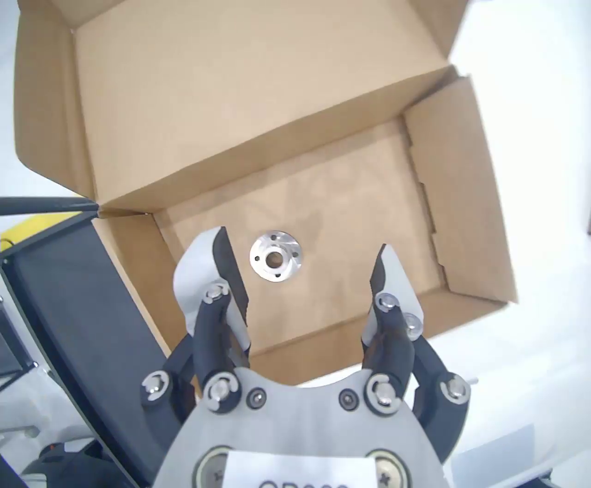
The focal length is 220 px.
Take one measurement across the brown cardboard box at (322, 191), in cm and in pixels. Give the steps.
Real span ≈ 33.7 cm
Edge pixels: (76, 191), (497, 191)
Span in the image = 497 - 76 = 421 px
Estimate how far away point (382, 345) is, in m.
0.075
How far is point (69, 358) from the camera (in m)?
0.521
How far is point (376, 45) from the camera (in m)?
0.160
